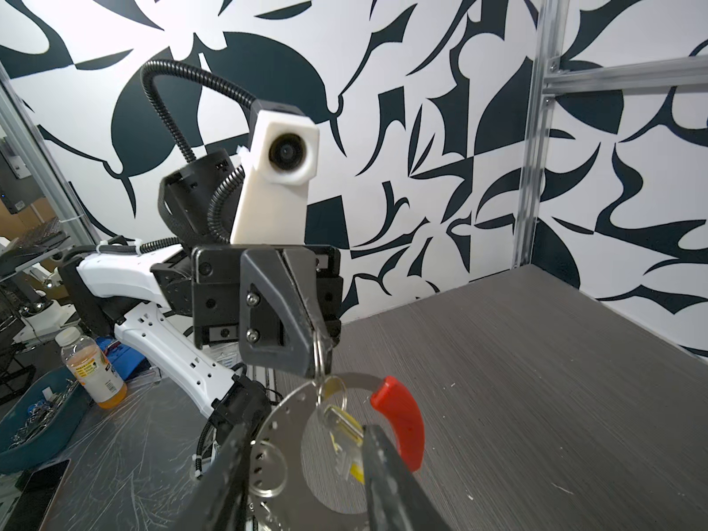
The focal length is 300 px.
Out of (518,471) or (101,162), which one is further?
(101,162)

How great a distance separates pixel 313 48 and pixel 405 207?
38.0cm

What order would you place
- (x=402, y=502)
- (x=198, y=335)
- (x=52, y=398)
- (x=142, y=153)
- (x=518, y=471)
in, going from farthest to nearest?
(x=52, y=398) > (x=142, y=153) > (x=518, y=471) > (x=198, y=335) > (x=402, y=502)

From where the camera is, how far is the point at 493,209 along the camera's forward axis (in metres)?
0.846

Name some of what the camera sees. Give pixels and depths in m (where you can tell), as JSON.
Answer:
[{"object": "yellow key", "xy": [346, 436]}, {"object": "red segment", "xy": [401, 420], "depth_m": 0.132}, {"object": "blue bin", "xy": [36, 422]}, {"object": "keyring", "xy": [293, 413]}, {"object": "small silver ring", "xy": [318, 358]}, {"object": "bottle", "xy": [90, 367], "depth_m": 0.565}]

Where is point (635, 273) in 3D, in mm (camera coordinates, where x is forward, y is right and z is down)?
(677, 537, 15)

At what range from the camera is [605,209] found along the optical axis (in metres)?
0.698

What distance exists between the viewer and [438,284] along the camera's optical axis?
90.0 cm

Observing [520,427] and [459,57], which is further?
[459,57]

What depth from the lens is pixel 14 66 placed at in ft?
1.381

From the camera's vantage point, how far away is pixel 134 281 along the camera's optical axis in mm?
345

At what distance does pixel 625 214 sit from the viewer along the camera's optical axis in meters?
0.667

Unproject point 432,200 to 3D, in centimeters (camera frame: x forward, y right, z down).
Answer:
(78.2, 18.6, -15.1)

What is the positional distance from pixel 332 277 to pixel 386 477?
15.7 centimetres

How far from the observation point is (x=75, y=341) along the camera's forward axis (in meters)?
0.550

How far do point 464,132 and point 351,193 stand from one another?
0.946 feet

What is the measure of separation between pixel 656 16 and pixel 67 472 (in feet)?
4.133

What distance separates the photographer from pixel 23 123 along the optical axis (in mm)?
443
